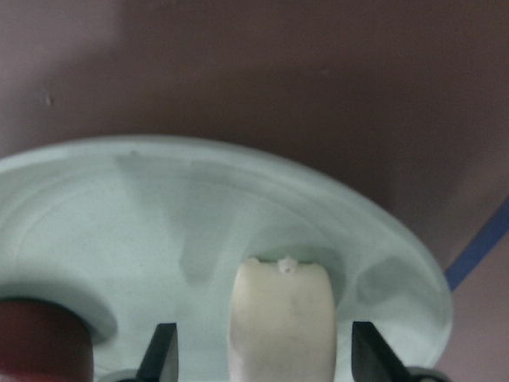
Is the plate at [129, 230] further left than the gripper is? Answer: Yes
